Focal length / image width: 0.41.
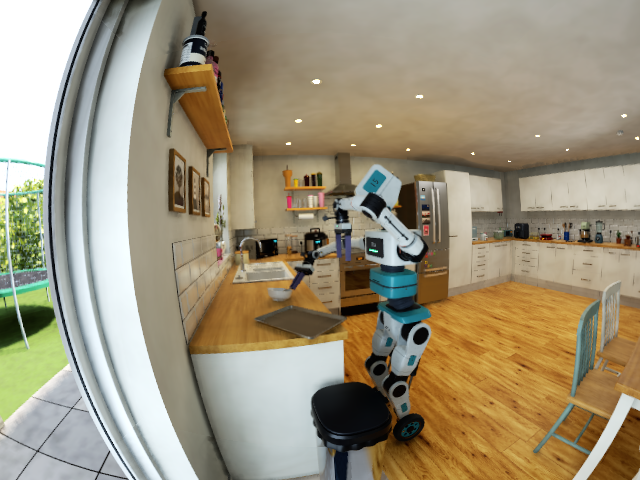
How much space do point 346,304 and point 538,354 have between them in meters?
2.55

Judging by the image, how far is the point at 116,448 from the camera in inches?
17.27

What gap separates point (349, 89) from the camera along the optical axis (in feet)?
6.08

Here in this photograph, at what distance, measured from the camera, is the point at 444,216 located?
12.581 feet

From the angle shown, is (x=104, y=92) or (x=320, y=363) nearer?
(x=104, y=92)

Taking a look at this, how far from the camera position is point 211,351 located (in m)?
0.90

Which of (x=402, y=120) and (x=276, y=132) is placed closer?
(x=402, y=120)

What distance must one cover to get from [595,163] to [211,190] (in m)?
5.86

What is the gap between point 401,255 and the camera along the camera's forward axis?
117.1 centimetres

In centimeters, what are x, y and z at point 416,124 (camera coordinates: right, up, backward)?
(107.2, 128.3, -260.6)

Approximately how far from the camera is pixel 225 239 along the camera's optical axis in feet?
9.36

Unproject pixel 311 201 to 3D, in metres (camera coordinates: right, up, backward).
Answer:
(-0.123, 0.558, -3.798)

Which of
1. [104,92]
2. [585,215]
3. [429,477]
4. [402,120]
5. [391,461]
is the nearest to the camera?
[104,92]

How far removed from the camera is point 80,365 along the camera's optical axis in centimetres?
42.1

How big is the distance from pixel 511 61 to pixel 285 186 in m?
3.30

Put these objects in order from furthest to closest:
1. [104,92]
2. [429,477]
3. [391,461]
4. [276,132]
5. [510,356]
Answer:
[276,132]
[510,356]
[391,461]
[429,477]
[104,92]

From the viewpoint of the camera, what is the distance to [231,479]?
2.999 feet

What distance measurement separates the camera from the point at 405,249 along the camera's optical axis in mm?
1074

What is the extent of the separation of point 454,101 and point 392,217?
174.6 cm

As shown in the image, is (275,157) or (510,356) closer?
(510,356)

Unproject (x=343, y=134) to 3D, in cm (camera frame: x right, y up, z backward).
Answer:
(28.4, 127.3, -300.4)

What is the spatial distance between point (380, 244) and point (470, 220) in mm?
3692

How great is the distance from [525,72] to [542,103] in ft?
2.23
